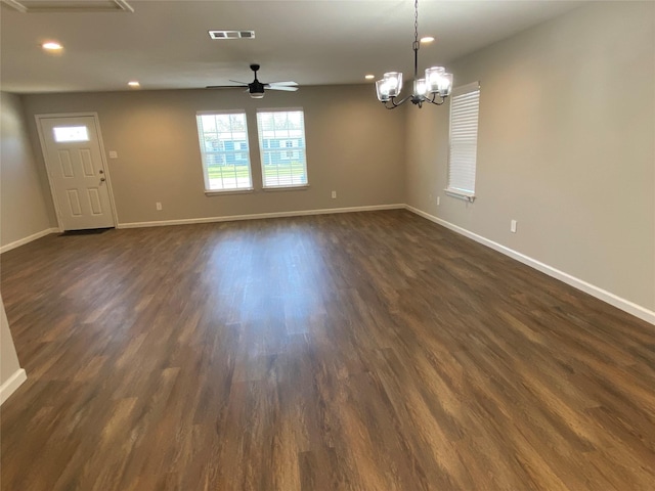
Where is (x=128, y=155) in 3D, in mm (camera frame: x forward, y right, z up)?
(6902, -3785, 1703)

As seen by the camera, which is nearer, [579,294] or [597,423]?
[597,423]

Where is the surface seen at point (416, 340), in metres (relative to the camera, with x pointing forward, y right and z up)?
(2.71, 0.66, -0.71)

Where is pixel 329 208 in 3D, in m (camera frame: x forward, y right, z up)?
(7.71, 0.03, 0.79)

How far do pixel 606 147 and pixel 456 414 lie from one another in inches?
104

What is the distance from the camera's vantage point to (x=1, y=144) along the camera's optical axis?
232 inches

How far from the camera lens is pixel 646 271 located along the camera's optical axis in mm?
2811

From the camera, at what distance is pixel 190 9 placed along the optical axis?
2824 mm

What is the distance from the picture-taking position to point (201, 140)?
277 inches

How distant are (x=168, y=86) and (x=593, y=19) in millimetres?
5949

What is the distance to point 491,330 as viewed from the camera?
110 inches

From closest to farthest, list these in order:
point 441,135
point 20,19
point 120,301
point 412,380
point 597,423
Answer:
point 597,423 < point 412,380 < point 20,19 < point 120,301 < point 441,135

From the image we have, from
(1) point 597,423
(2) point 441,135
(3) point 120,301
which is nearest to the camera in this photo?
(1) point 597,423

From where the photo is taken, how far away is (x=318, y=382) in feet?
7.46

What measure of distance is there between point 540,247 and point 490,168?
130 centimetres

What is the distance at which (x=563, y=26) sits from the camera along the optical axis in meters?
3.38

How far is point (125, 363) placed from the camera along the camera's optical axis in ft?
8.43

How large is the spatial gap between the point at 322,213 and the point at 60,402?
5.90m

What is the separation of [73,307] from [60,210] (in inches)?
176

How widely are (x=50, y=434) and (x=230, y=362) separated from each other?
101 cm

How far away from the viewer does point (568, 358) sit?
2.38 m

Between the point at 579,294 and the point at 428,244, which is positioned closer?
the point at 579,294

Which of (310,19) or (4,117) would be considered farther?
(4,117)
